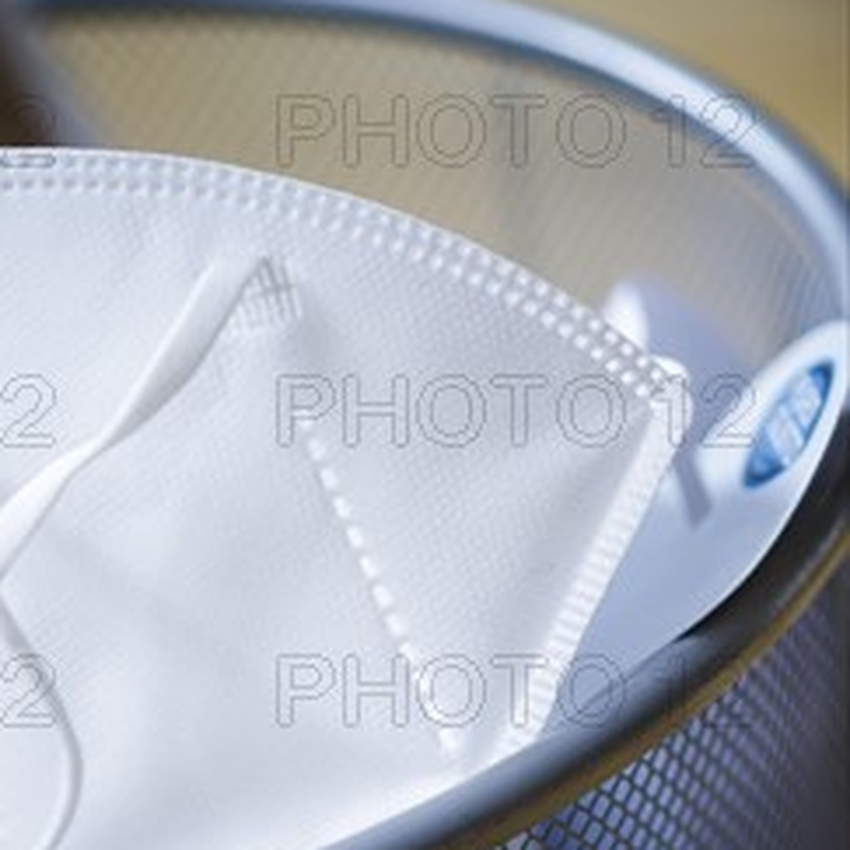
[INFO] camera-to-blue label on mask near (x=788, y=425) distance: 23.5 inches
